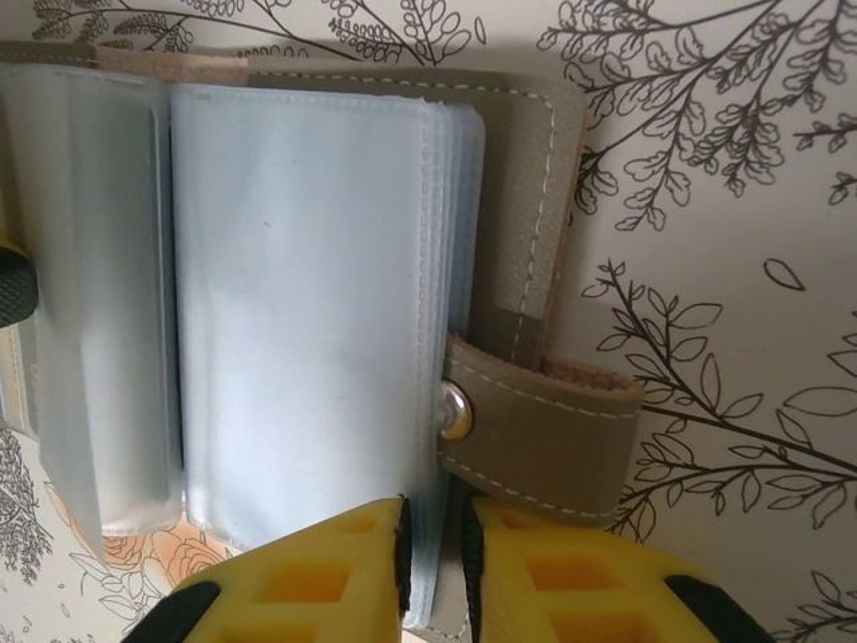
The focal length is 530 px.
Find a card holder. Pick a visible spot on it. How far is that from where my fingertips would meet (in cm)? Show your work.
Where the fingertips would meet: pixel (439, 520), depth ≈ 9.3 cm
Card holder: pixel (87, 130), depth ≈ 10.2 cm
Ahead = object depth - fingertip depth = 10.2 - 9.3 = 0.9 cm
Right of the fingertips ≈ -6.9 cm
Down from the fingertips ≈ -7.3 cm
Distance = √(ahead² + right² + down²) = √(0.9² + (-6.9)² + (-7.3)²) = 10.1 cm
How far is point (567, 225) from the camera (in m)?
0.08
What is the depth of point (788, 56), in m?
0.06
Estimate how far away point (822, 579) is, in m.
0.07
